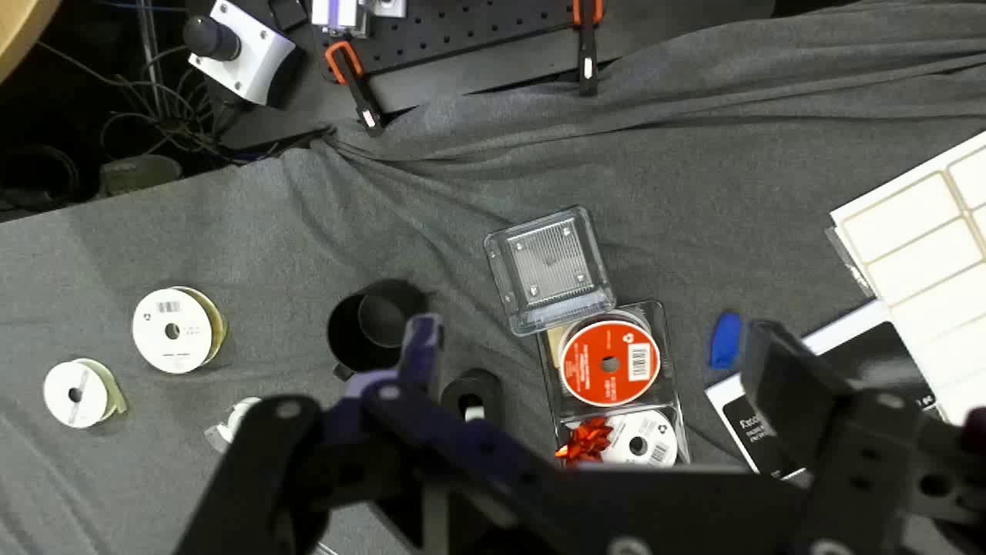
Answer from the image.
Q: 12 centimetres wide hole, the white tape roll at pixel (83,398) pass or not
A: Yes
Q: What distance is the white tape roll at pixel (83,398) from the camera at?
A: Estimated at 0.699 metres.
